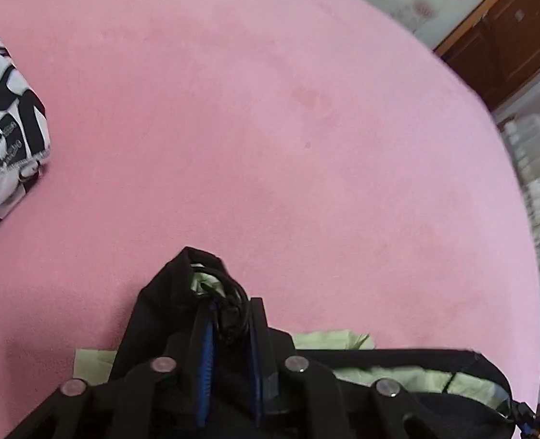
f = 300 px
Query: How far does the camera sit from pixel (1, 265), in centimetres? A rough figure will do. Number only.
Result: 17
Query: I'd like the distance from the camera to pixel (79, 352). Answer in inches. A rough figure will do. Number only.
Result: 7
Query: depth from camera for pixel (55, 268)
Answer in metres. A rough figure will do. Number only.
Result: 0.20
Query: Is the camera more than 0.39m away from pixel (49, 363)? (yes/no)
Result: No
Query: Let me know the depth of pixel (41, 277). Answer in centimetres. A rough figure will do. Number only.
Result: 19
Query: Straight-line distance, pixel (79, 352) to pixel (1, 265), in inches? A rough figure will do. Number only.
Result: 4
